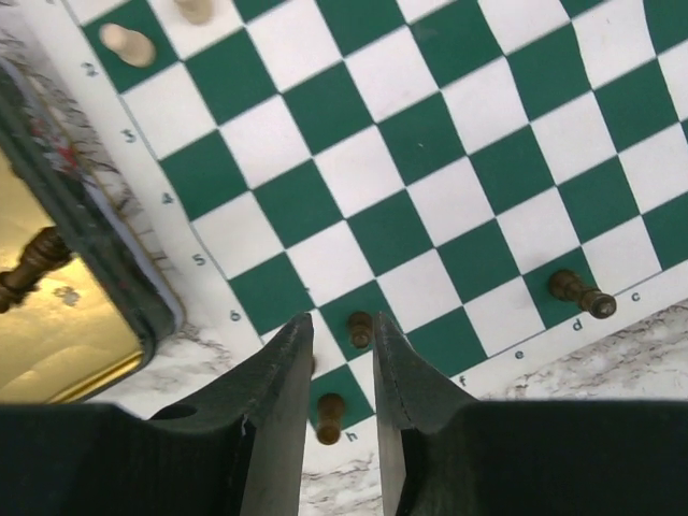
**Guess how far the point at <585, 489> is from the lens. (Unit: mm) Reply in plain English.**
The camera sees the point at <585, 489> at a depth of 30 millimetres.

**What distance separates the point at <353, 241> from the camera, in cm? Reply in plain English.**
Relative to the camera, the point at <353, 241> sits at a depth of 25.6 centimetres.

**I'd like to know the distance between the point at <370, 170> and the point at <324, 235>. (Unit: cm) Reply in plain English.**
In the real scene, the point at <370, 170> and the point at <324, 235> are separated by 4.3 centimetres, point to point.

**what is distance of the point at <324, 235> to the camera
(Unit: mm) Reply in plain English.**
The point at <324, 235> sits 256 millimetres from the camera.

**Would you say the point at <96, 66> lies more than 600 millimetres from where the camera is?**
No

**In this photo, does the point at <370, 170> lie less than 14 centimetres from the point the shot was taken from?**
No

